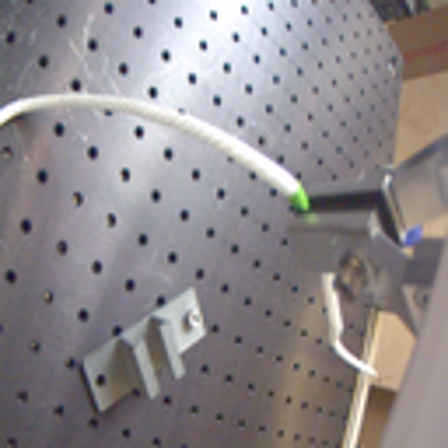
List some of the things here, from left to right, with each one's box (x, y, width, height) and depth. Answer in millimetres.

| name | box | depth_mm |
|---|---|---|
| metal bracket | [84, 290, 122, 123] | 232 |
| cardboard box | [388, 7, 60, 73] | 949 |

